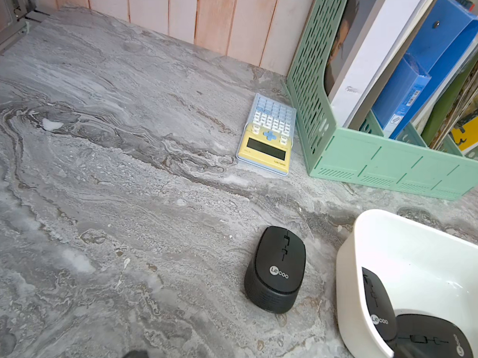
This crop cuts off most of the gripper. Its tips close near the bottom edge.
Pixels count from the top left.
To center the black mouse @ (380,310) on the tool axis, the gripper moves 11.3 cm to the right and 11.6 cm down.
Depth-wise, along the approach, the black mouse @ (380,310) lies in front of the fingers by 13.0 cm.
